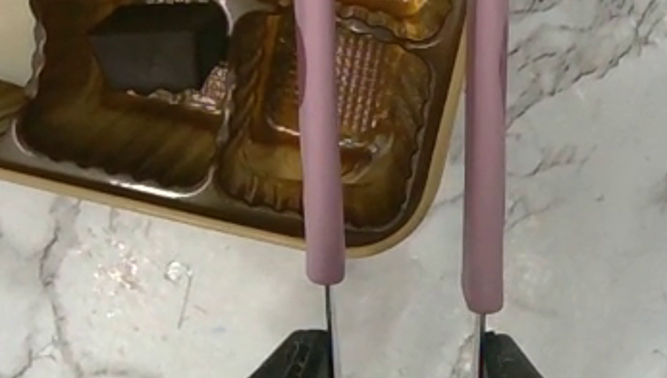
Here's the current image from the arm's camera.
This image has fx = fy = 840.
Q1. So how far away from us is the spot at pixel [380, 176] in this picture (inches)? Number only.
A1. 8.3

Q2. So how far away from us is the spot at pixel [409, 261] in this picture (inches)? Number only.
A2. 9.4

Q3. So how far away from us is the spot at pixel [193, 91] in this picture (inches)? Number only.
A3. 8.9

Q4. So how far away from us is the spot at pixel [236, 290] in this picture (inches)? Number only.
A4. 9.8

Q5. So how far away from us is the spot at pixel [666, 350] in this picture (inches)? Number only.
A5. 9.3

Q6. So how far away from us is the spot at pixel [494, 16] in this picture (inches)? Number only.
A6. 5.1

